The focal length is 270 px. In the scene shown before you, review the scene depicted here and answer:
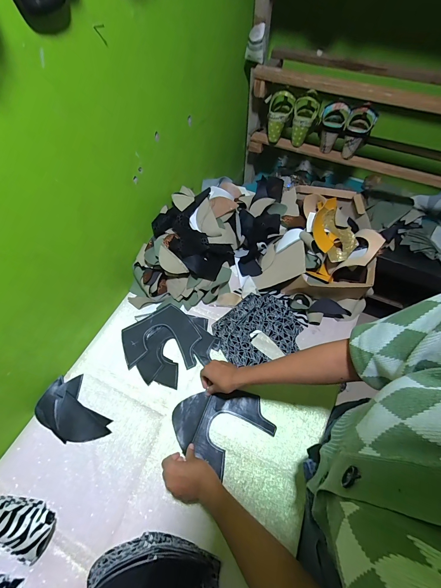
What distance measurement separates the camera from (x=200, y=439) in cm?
57.5

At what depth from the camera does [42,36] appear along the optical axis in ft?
1.130

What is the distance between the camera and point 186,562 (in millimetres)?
451

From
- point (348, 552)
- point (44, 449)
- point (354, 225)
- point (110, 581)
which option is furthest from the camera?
point (354, 225)

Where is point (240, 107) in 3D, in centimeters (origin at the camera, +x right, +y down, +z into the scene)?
(7.7, -70.3, 100.2)

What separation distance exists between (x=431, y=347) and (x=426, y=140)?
3.601 ft

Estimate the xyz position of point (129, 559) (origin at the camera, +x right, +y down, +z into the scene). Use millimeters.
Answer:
(-154, 449, 449)

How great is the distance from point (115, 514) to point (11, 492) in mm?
218

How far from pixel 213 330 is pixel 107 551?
0.468 meters

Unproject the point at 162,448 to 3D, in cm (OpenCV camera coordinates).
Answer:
(-12.3, 32.9, 56.7)

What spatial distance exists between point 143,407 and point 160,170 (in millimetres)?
793

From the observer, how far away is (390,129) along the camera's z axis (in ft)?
3.215

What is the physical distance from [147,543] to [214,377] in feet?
1.005

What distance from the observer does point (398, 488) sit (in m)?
0.220

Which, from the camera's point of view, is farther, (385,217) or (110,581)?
(385,217)

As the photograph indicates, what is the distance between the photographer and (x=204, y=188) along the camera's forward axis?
3.110 ft

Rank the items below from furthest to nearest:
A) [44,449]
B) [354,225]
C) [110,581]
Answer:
[354,225] → [44,449] → [110,581]

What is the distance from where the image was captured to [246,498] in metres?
0.529

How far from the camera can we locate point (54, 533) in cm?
50.0

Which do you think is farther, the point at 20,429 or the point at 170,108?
the point at 170,108

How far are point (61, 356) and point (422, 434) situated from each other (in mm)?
678

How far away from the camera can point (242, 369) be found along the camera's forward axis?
52.3 cm
